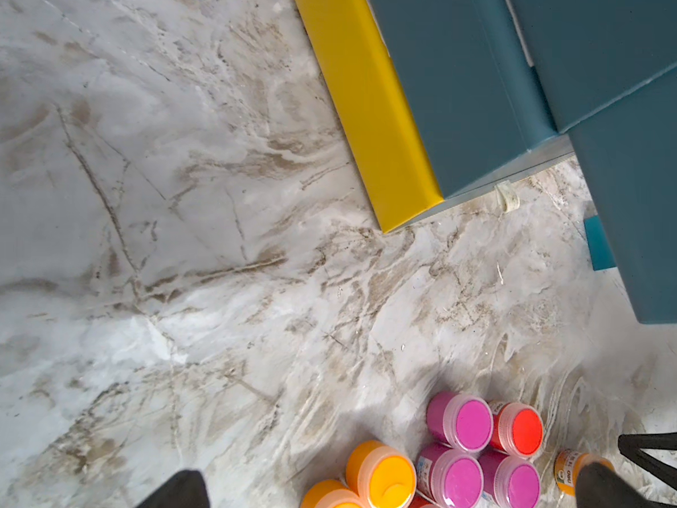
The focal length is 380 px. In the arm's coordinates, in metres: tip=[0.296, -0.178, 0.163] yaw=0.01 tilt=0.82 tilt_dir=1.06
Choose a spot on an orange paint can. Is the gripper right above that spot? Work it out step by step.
Orange paint can: pixel (380, 474)
Going straight down, the gripper lands at: (272, 412)
Gap right in the picture ≈ 0.057 m
Gap up in the picture ≈ -0.032 m
Picture right, in the arm's axes = (cos(yaw), sin(yaw)) = (cos(0.01), sin(0.01)) = (1.000, 0.010)
Picture up, in the arm's axes = (-sin(yaw), cos(yaw)) = (-0.010, 1.000)
Move = gap right × picture right + gap up × picture up = 0.057 × (1.000, 0.010) + (-0.032) × (-0.010, 1.000) = (0.057, -0.031) m
New position = tip + move = (0.296, -0.178) + (0.057, -0.031) = (0.353, -0.209) m
Distance to move = √(0.057² + (-0.031)²) = 0.065 m
Lined up (within 0.02 m)? 0.065 ≥ 0.02, so no
